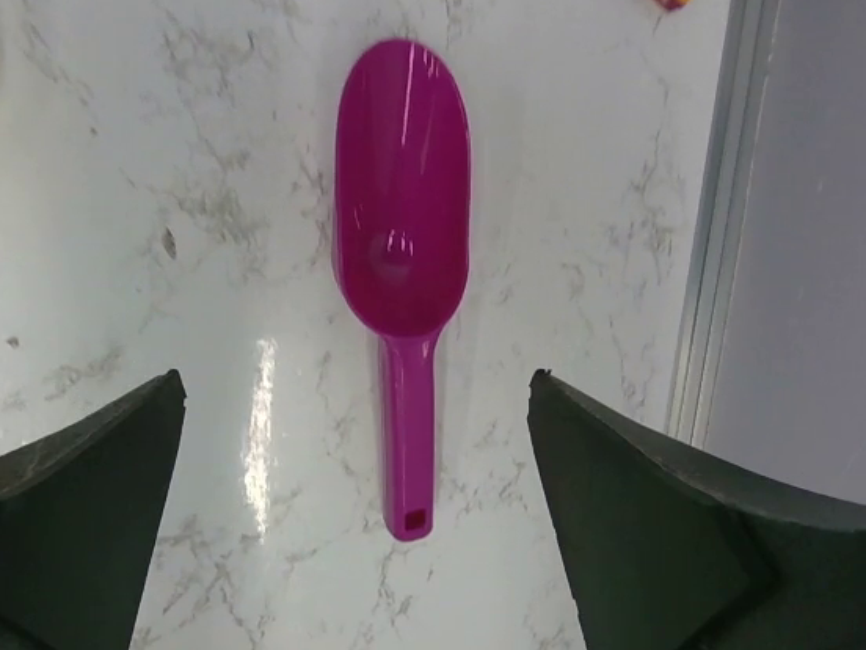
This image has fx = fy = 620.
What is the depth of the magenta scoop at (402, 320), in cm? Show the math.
True span ≈ 23.3 cm
Edges: (402, 40), (402, 540)
Span in pixels = 540 - 40 = 500 px
Distance = focal length * true span / span in pixels = 620 * 23.3 / 500 = 28.9 cm
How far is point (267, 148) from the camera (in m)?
0.283
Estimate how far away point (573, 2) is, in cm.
30.4
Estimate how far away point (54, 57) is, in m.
0.258
